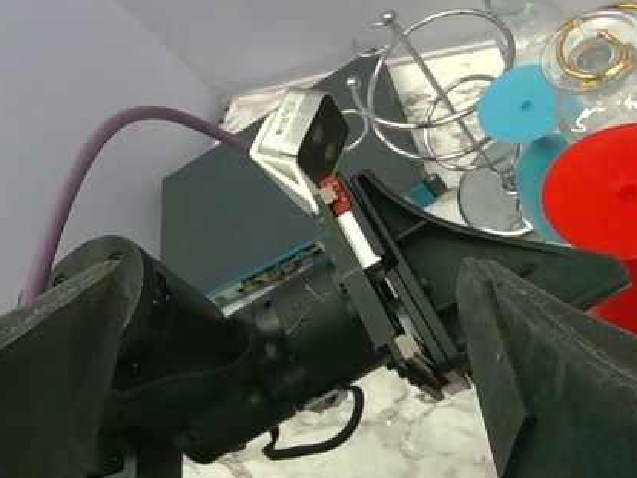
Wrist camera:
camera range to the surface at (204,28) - 101 centimeters.
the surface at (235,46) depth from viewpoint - 104 centimeters.
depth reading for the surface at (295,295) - 27 centimeters.
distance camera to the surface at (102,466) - 28 centimeters.
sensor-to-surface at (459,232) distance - 27 centimeters.
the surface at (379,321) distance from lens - 24 centimeters.
